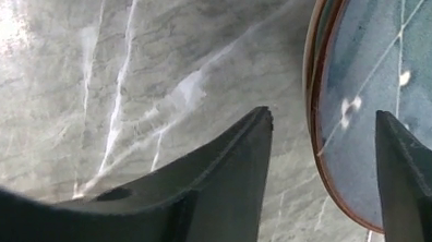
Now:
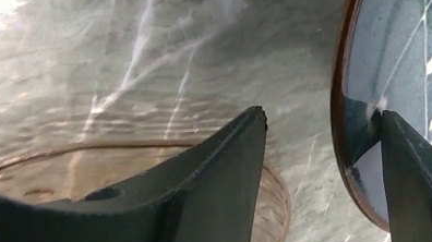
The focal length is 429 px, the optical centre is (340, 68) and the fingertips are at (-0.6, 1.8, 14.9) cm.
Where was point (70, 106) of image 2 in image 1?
[54, 194]
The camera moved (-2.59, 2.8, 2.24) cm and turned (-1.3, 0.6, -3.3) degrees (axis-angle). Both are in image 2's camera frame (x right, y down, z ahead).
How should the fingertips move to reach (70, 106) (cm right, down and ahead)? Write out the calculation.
Same point in image 1: (54, 194)
Lens distortion: small
With the camera's turn undone = (54, 194) rotated by (1.3, -0.6, 3.3) degrees = (43, 168)
Parallax in y = 168 - 106 = 62 px
Pixels from centre = 168 - 68 = 100 px
Depth = (focal length * move down - pixels from centre * move ahead) / parallax = (429 * 2.8 - 100 * 2.24) / 62 = (1201.2 - 224) / 62 = 977.2 / 62 = 15.8 cm
Right of the camera = (x - centre x) * depth / focal length = (70 - 340) * 15.8 / 429 = -9.9 cm
Down from the camera = (y - centre y) * depth / focal length = (106 - 68) * 15.8 / 429 = 1.4 cm
From the fingertips = (right, down, depth) - fingertips = (-9.9, 1.4, 15.8) - (-0.6, 1.8, 14.9) = (-9.3, -0.4, 0.9) cm
If I closed now, would that point be between the fingertips? no
